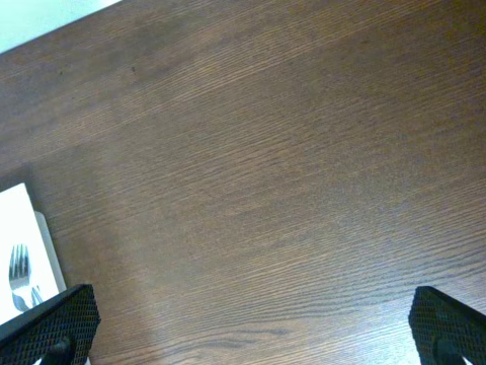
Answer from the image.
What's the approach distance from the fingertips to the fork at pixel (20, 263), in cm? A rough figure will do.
Approximately 22cm.
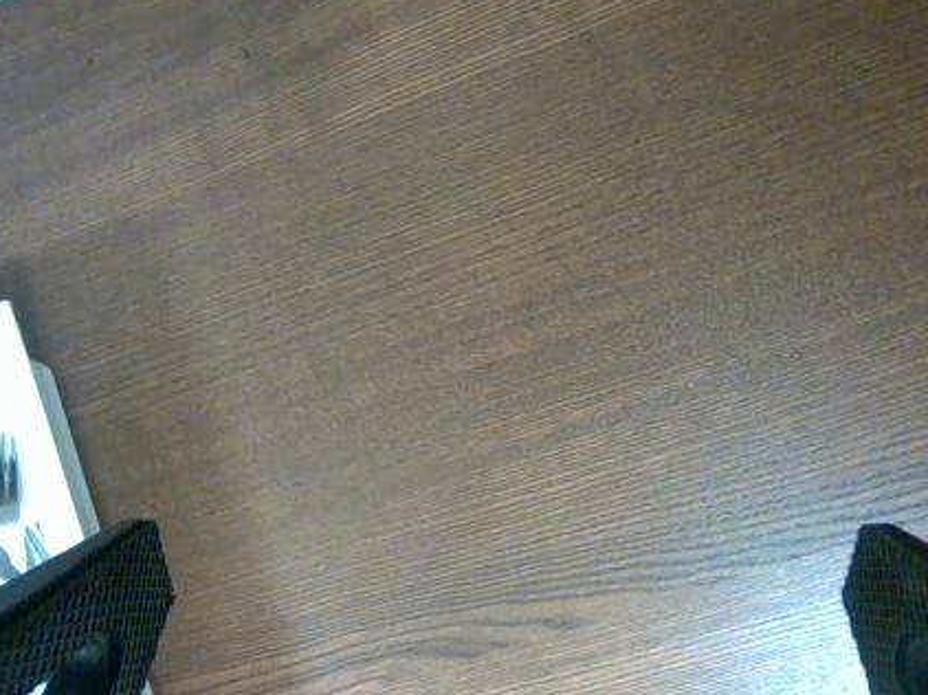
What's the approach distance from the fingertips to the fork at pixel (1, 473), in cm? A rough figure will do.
Approximately 22cm.
